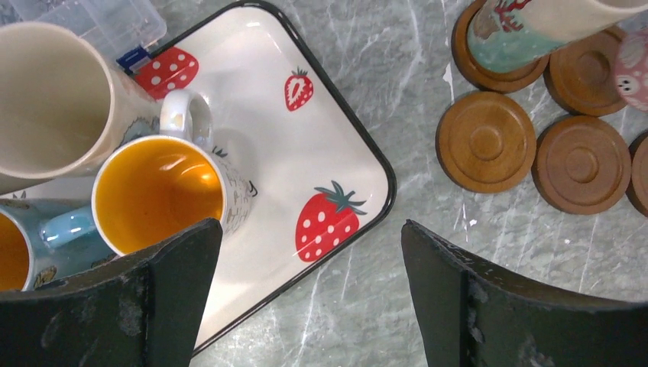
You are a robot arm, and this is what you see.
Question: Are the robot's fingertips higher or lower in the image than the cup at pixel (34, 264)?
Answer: Higher

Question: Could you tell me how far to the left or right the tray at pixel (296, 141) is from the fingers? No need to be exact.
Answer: Left 1 in

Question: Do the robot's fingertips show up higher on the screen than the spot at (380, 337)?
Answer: Yes

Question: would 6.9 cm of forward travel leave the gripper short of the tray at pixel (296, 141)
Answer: Yes

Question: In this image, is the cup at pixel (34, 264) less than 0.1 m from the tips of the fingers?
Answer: No

